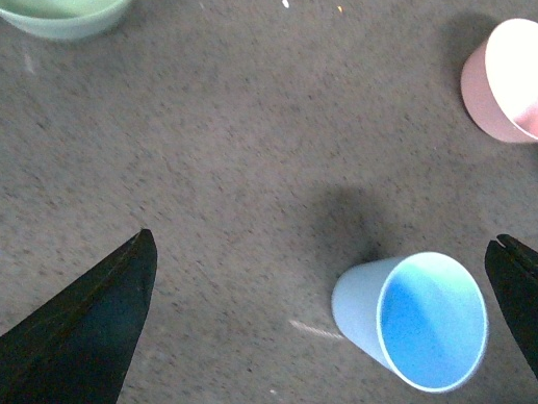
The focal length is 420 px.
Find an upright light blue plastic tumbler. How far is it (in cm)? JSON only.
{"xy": [416, 322], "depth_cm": 28.0}
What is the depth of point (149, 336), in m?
0.259
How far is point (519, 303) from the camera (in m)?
0.088
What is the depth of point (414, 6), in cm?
41.0
